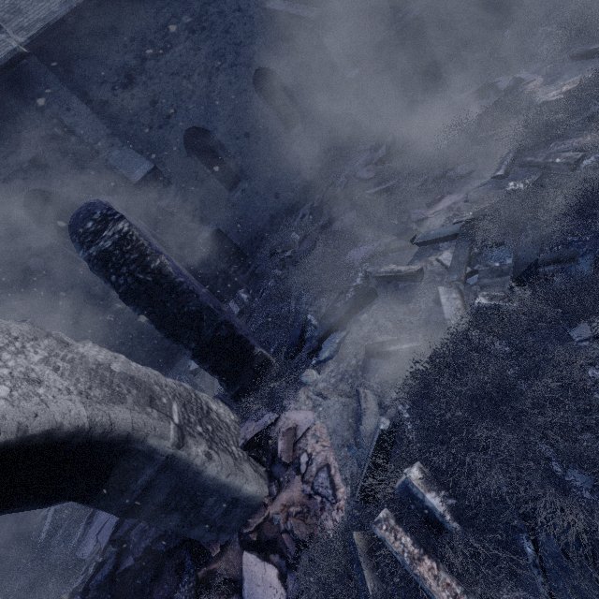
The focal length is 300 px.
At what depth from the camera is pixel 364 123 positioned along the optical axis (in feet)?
32.7

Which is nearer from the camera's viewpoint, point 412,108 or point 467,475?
point 467,475

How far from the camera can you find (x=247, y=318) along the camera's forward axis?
6.91 m

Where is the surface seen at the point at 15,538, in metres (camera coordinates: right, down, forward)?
(-6.61, 5.56, 6.96)

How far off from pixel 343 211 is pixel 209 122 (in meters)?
5.00

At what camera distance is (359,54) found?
34.0 ft

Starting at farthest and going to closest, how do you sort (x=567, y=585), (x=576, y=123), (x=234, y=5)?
(x=234, y=5), (x=576, y=123), (x=567, y=585)

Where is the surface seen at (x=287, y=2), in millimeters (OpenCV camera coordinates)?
(-345, -8759, 8828)

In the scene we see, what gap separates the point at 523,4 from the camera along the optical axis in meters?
7.70

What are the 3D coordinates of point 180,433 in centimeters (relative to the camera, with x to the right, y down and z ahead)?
(-124, 140, 312)

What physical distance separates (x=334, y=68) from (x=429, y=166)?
5.40m

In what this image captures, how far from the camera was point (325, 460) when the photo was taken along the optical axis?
3.49m

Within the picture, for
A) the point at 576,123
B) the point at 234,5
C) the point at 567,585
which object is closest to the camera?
the point at 567,585

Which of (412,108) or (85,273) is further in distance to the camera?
(412,108)

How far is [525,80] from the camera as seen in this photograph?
20.7ft

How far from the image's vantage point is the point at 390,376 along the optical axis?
3.66 m

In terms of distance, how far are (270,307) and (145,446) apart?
13.5 ft

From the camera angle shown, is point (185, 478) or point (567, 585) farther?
point (185, 478)

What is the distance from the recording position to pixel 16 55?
6188mm

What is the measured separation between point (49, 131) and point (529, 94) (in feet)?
33.2

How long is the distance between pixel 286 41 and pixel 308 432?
35.7ft

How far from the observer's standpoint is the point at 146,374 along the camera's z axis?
3674 mm

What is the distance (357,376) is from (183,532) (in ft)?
8.58
